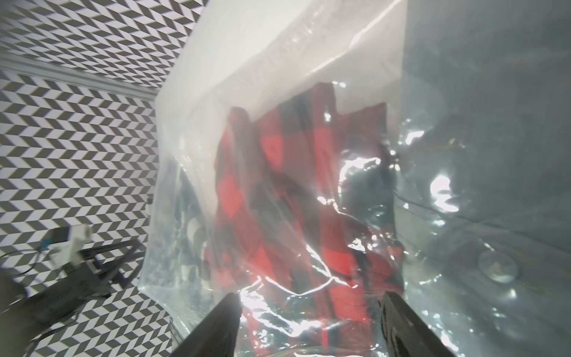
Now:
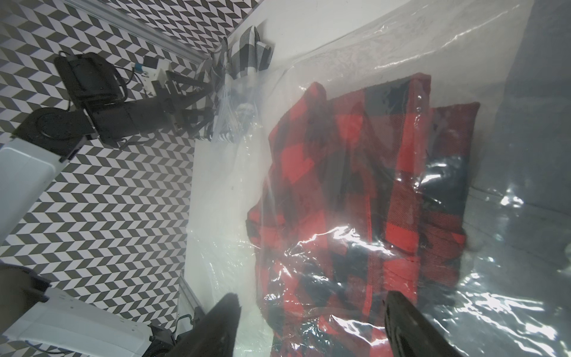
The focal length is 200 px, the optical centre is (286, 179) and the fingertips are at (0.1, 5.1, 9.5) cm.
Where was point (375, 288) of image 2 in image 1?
[327, 320]
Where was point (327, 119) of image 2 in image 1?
[252, 144]
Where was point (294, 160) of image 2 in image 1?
[229, 193]
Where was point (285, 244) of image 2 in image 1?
[235, 285]
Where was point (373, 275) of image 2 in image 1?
[321, 306]
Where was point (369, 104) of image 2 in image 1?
[284, 122]
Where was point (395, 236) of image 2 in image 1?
[332, 262]
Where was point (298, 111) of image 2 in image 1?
[227, 139]
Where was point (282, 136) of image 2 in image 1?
[219, 167]
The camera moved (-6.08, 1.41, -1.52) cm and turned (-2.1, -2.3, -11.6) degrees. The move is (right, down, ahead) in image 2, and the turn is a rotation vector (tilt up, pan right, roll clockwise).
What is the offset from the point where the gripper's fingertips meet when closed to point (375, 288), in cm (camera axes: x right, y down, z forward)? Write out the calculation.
In image 1: (327, 320)
Lens distortion: small
With the camera's turn undone = (327, 320) rotated by (2.1, 2.3, 11.6) degrees = (306, 316)
Shift in x = 306 - 375 = -69 px
Pixels from centre = 306 - 286 = 20 px
Depth = (focal length · move right - pixels from centre · move ahead) / shift = (200 · (-6.08) - 20 · (-1.52)) / (-69) = (-1216 - (-30.4)) / (-69) = -1185.6 / (-69) = 17.2 cm
Right of the camera ≈ 7.7 cm
Down from the camera ≈ 8.7 cm
From the fingertips = (right, down, depth) - fingertips = (7.7, 8.7, 17.2) - (0.1, 5.1, 9.5) = (7.6, 3.6, 7.7) cm
Between the fingers? no
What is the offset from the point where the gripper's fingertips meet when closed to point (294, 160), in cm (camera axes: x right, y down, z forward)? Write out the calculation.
In image 1: (229, 193)
Lens distortion: small
With the camera's turn undone = (229, 193) rotated by (2.1, 2.3, 11.6) degrees = (237, 175)
Shift in x = 237 - 294 = -57 px
Pixels from centre = 237 - 286 = -49 px
Depth = (focal length · move right - pixels from centre · move ahead) / shift = (200 · (-6.08) - (-49) · (-1.52)) / (-57) = (-1216 - 74.48) / (-57) = -1290.48 / (-57) = 22.6 cm
Right of the camera = (x - centre x) · depth / focal length = (294 - 286) · 22.6 / 200 = 0.9 cm
Down from the camera = (y - centre y) · depth / focal length = (160 - 179) · 22.6 / 200 = -2.1 cm
From the fingertips = (right, down, depth) - fingertips = (0.9, -2.1, 22.6) - (0.1, 5.1, 9.5) = (0.8, -7.2, 13.1) cm
Between the fingers? no
